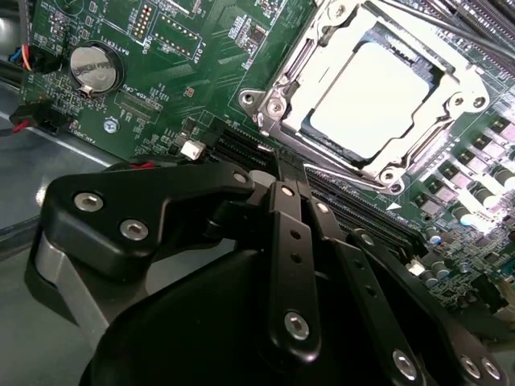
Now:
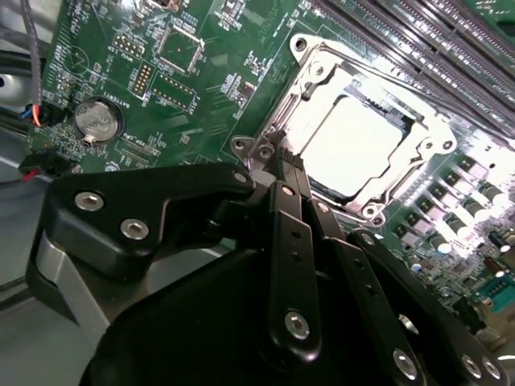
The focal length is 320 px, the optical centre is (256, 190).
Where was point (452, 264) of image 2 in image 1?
[474, 237]
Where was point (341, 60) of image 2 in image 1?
[364, 0]
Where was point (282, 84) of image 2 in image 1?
[297, 28]
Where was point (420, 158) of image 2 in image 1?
[447, 116]
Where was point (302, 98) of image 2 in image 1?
[318, 44]
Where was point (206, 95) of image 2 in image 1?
[212, 41]
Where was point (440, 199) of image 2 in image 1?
[467, 165]
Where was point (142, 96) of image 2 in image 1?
[142, 42]
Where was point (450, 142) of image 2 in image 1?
[482, 99]
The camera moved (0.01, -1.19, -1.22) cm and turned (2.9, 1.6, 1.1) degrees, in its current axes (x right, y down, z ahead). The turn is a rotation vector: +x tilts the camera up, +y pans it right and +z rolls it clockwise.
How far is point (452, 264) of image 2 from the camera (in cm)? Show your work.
Match in image 1: (474, 237)
Lens distortion: small
Without the rotation = (474, 237) rotated by (-2.9, -1.6, -1.1) degrees = (464, 249)
Disparity in y = 249 − 264 = -15 px
Pixels from centre = 249 − 190 = 59 px
Depth = (focal length × move down − pixels from centre × move ahead) ÷ disparity = (320 × (-1.19) − 59 × (-1.22)) ÷ (-15) = (-380.8 − (-71.98)) ÷ (-15) = -308.82 ÷ (-15) = 20.6 cm
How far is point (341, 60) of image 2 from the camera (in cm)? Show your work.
Match in image 1: (364, 0)
Lens distortion: small
Without the rotation = (364, 0) rotated by (-2.9, -1.6, -1.1) degrees = (348, 21)
Disparity in y = 21 − 60 = -39 px
Pixels from centre = 21 − 190 = -169 px
Depth = (focal length × move down − pixels from centre × move ahead) ÷ disparity = (320 × (-1.19) − (-169) × (-1.22)) ÷ (-39) = (-380.8 − 206.18) ÷ (-39) = -586.98 ÷ (-39) = 15.1 cm
